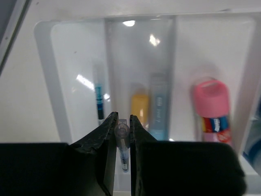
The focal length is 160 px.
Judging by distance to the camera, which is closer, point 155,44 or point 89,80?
point 155,44

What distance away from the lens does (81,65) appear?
0.223 metres

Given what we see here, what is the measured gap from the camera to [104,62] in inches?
8.67

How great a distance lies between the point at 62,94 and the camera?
9.48 inches

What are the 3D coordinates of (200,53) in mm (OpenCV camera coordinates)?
(92, -61, 211)

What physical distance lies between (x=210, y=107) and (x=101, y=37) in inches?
6.51

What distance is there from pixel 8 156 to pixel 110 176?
72 mm

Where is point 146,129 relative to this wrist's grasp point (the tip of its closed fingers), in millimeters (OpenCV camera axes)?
(31, 30, 97)

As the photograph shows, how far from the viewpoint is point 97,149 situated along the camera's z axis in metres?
0.067

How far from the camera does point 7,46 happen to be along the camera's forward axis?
0.229 metres

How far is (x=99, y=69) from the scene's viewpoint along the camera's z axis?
8.84 inches

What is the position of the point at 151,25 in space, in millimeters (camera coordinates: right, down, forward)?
(26, -92, 200)

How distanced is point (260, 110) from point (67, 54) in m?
0.257

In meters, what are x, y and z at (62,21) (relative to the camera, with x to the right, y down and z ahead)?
(-0.087, -0.099, 0.202)

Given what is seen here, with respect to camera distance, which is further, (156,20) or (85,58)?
(85,58)

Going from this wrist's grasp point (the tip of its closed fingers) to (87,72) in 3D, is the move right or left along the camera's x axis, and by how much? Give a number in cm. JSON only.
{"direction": "left", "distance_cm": 5.5}

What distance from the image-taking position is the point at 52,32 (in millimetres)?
208

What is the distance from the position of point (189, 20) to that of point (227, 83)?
0.103 meters

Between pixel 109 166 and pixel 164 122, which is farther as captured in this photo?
pixel 164 122

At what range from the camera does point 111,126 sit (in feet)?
0.353

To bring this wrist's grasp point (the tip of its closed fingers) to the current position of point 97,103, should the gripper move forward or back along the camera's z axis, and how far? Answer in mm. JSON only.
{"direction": "forward", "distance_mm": 87}

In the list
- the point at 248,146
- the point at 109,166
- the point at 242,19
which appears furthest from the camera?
the point at 248,146

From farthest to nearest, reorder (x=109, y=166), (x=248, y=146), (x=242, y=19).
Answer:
(x=248, y=146) → (x=242, y=19) → (x=109, y=166)

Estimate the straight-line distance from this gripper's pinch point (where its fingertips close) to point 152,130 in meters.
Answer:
0.105

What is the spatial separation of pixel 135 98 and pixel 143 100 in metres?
0.012

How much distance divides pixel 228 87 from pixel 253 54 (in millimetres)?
50

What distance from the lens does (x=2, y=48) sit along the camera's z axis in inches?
9.10
